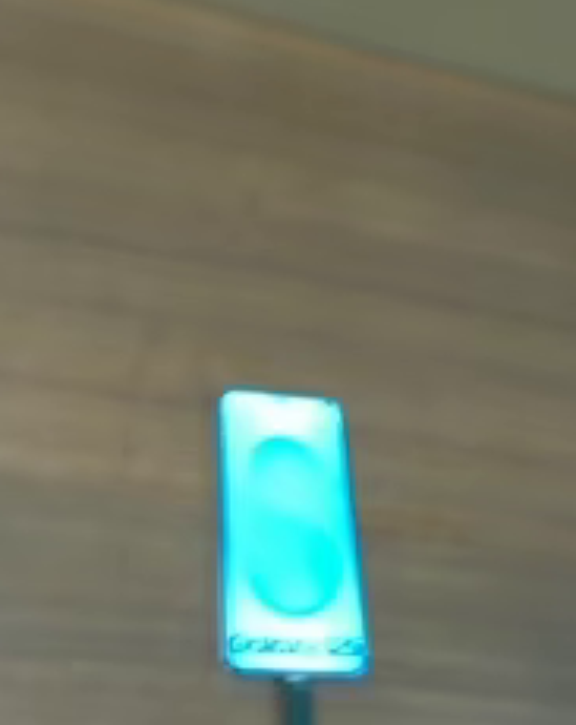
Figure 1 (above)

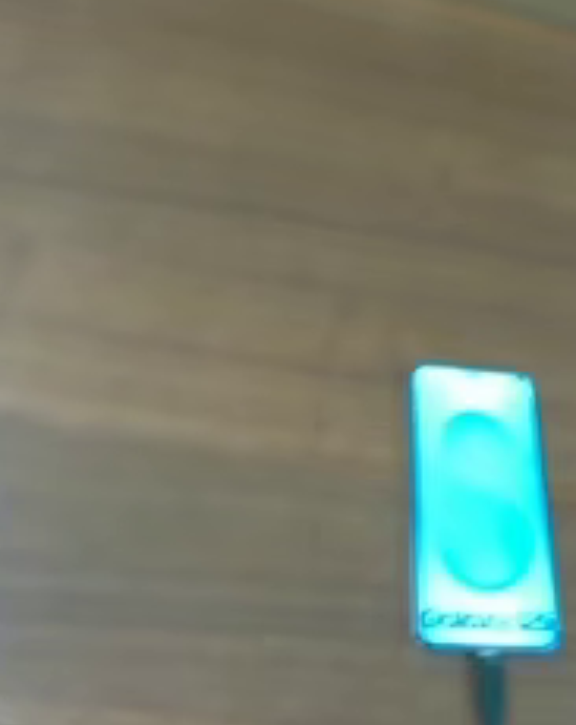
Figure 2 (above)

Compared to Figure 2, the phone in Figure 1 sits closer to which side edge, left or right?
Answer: left
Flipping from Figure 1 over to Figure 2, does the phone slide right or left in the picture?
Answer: right
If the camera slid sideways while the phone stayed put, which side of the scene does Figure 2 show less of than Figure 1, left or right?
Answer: right
